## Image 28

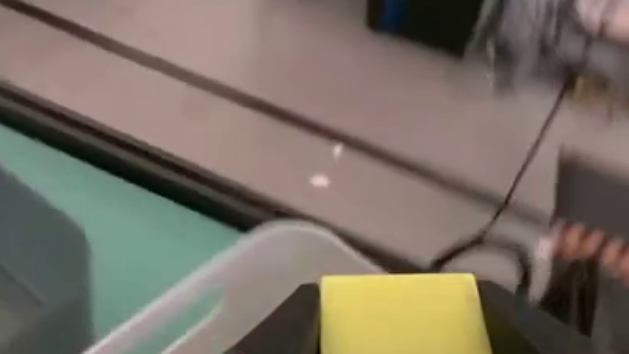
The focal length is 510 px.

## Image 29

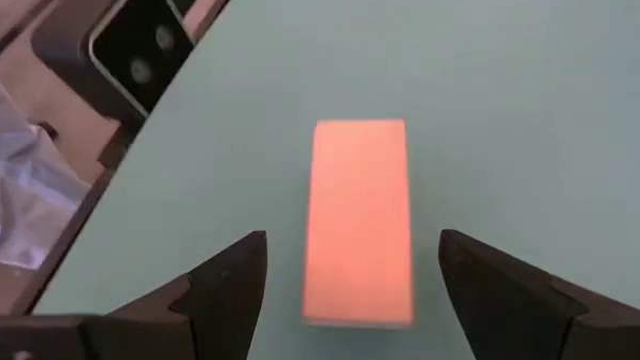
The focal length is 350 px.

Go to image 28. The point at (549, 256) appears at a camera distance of 5 ft.
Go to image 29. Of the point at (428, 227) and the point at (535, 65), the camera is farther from the point at (535, 65).
